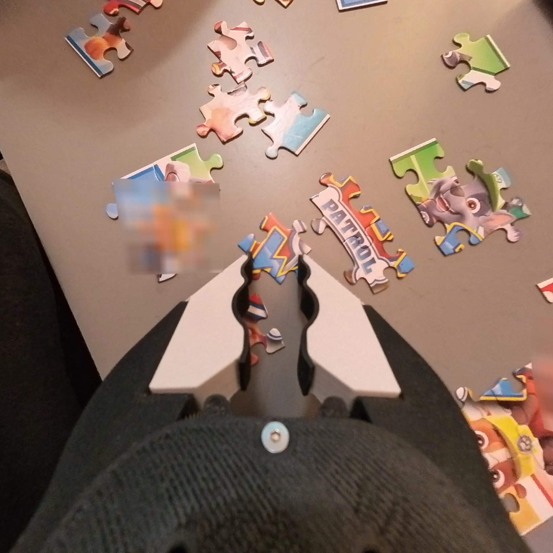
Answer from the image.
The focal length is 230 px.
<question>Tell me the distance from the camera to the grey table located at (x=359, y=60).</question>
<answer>About 6.8 inches</answer>
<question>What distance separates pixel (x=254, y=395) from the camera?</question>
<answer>About 5.8 inches</answer>
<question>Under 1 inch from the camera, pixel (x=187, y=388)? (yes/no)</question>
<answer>No</answer>
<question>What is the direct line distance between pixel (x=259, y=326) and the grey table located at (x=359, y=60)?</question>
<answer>About 8.2 inches</answer>
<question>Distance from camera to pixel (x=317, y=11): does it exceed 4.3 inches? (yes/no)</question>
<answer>Yes</answer>
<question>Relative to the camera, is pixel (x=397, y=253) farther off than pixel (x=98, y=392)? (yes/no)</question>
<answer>Yes</answer>
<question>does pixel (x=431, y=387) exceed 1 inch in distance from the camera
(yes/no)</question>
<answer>Yes</answer>
